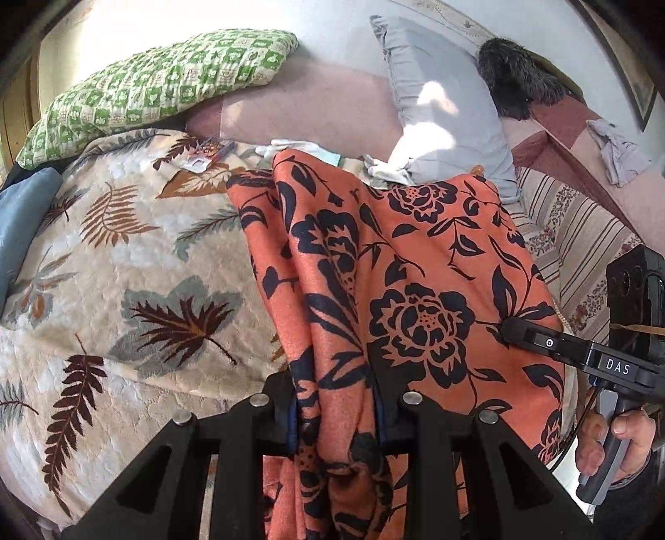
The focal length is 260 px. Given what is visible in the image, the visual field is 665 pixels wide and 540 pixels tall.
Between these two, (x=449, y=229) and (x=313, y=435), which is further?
(x=449, y=229)

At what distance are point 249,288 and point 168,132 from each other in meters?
0.42

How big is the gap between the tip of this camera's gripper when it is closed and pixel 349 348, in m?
0.05

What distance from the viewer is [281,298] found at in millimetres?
89

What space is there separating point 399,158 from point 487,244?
46.1 centimetres

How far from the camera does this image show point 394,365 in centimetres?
11.6

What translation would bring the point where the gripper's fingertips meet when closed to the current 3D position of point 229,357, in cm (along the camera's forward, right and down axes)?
(10.1, -10.1, 3.7)

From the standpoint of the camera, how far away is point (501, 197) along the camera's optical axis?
1.740 ft

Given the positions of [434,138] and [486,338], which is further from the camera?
[434,138]

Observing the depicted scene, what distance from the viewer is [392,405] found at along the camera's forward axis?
73 mm

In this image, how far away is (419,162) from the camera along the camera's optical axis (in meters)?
0.48

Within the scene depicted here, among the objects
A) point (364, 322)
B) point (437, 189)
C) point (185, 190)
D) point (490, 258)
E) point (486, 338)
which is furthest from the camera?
point (185, 190)

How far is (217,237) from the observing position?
1.047 ft

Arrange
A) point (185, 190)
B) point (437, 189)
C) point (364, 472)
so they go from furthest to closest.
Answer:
point (185, 190) > point (437, 189) > point (364, 472)

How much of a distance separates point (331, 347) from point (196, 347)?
207 mm

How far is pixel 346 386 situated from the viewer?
0.243 feet

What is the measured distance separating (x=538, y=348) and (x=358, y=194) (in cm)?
16.0

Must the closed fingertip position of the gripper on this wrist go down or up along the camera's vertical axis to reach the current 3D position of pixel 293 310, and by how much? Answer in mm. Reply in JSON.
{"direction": "up", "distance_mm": 26}

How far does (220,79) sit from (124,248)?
1.182ft

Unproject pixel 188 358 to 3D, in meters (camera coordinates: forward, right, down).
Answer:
(0.220, -0.144, 0.073)

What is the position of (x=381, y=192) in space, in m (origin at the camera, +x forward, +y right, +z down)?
(0.192, 0.039, -0.074)

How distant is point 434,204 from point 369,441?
0.19 meters

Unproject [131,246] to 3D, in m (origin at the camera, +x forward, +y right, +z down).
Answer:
(0.266, -0.273, -0.053)

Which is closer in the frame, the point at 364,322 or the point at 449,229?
the point at 364,322

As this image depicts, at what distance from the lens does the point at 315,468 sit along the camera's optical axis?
0.07 meters

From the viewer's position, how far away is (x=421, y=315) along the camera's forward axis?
0.13 m

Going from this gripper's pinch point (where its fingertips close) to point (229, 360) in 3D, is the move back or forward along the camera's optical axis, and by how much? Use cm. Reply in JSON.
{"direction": "forward", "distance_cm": 10.0}
